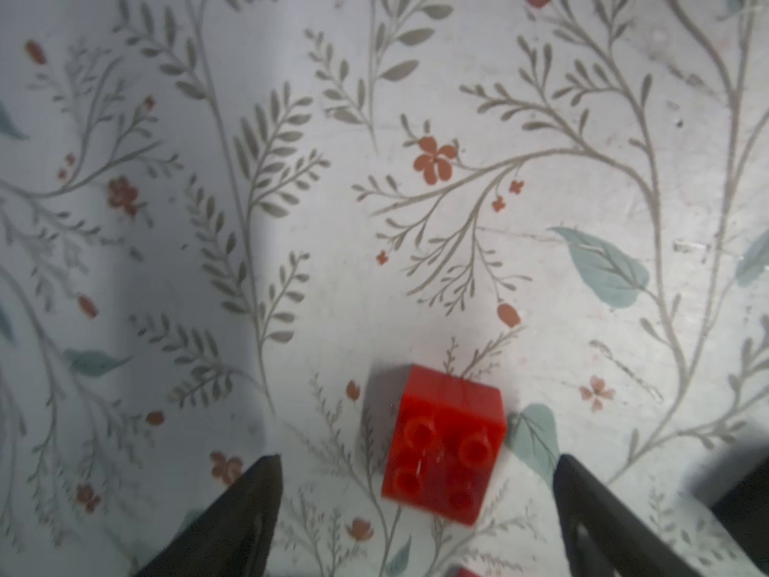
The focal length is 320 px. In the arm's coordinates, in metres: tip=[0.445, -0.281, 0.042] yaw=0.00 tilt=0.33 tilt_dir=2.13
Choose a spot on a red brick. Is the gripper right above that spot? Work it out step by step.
Red brick: pixel (445, 445)
Going straight down, the gripper lands at: (414, 466)
Gap right in the image ≈ 0.009 m
Gap up in the image ≈ 0.006 m
Image right, in the arm's axes = (cos(yaw), sin(yaw)) = (cos(0.00), sin(0.00)) = (1.000, 0.000)
Image up, in the arm's axes = (-sin(yaw), cos(yaw)) = (0.000, 1.000)
Move = gap right * image right + gap up * image up = 0.009 * (1.000, 0.000) + 0.006 * (0.000, 1.000) = (0.009, 0.006) m
Target = tip + move = (0.445, -0.281) + (0.009, 0.006) = (0.454, -0.275) m
Distance to move = sqrt(0.009^2 + 0.006^2) = 0.011 m
Lined up (within 0.02 m)? 0.011 < 0.02, so yes
